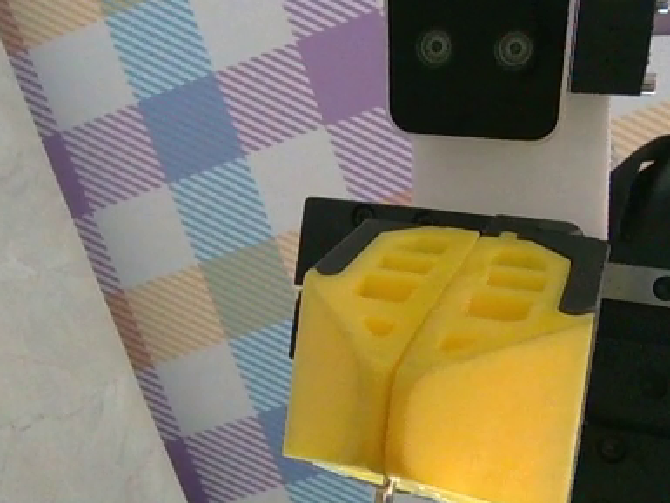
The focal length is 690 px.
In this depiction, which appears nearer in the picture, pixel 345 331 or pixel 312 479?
pixel 345 331

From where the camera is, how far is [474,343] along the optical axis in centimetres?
9.8

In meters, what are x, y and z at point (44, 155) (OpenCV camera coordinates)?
(-0.270, -0.088, 0.653)

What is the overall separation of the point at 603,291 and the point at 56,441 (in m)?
0.471

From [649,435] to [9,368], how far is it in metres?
0.466

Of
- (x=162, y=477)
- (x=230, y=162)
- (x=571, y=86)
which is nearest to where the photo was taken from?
(x=571, y=86)

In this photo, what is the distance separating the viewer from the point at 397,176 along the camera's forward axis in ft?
2.306

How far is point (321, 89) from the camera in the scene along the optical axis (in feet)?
2.297

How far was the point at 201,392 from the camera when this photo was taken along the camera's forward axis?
0.750 meters

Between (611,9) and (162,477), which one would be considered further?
(162,477)

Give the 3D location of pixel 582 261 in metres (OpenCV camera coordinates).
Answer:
(0.047, 0.002, 0.129)

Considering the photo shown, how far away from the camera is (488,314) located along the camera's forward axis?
0.112 m

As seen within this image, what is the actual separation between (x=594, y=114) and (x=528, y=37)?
23 millimetres

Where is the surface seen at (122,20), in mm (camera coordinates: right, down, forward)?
(-214, -233, 713)

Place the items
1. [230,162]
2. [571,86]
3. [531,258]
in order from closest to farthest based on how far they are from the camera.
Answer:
[531,258], [571,86], [230,162]

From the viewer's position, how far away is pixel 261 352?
738mm

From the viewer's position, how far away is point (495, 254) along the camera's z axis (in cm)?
13.4

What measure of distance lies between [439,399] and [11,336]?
49.7cm

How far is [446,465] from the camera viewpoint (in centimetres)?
9.1

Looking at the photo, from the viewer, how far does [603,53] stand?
5.93 inches

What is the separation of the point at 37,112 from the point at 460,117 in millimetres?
669

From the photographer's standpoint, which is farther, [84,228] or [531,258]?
[84,228]

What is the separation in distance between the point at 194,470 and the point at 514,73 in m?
0.696
